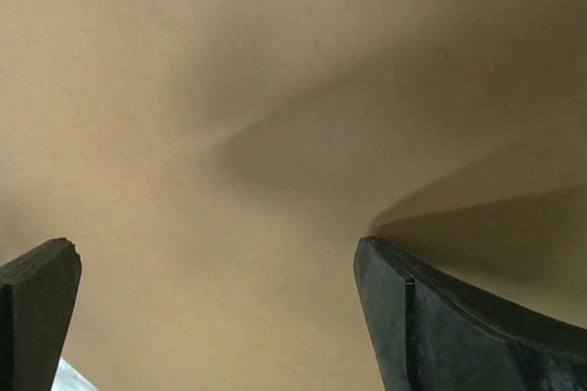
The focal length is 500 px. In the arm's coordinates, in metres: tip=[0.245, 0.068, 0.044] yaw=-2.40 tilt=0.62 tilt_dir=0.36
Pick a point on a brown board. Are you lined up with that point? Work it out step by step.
Brown board: pixel (213, 82)
Where the gripper would land if lowered vertically: (268, 193)
Gap right in the picture: about -0.021 m
Gap up in the picture: about 0.037 m
Picture right, in the arm's axes = (cos(yaw), sin(yaw)) = (cos(-2.40), sin(-2.40)) = (-0.737, -0.675)
Picture up, in the arm's axes = (-sin(yaw), cos(yaw)) = (0.675, -0.737)
Move = gap right * picture right + gap up * picture up = -0.021 * (-0.737, -0.675) + 0.037 * (0.675, -0.737) = (0.040, -0.013) m
New position = tip + move = (0.245, 0.068) + (0.040, -0.013) = (0.285, 0.055) m
Distance to move = sqrt(0.040^2 + (-0.013)^2) = 0.042 m
Lined up (within 0.02 m)? 0.042 >= 0.02, so no
